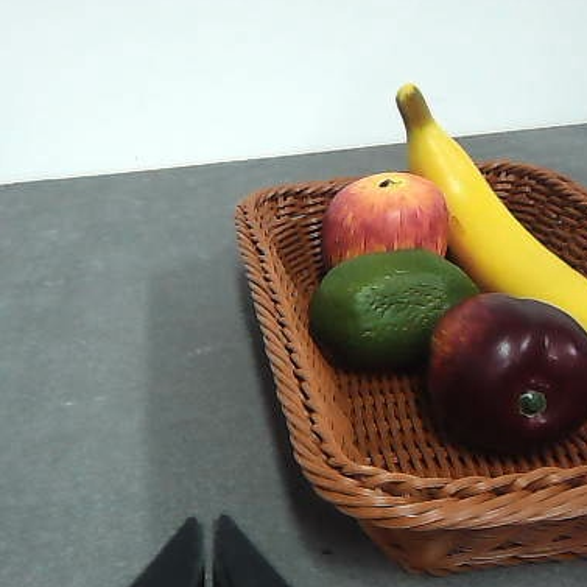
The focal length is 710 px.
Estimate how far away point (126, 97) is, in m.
0.657
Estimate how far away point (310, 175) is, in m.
0.648
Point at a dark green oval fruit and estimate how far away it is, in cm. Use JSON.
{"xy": [388, 305], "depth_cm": 32.1}
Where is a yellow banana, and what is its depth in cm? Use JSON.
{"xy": [494, 228], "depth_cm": 37.1}
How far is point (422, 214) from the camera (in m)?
0.367
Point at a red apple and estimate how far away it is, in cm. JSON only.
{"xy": [385, 217], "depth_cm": 36.6}
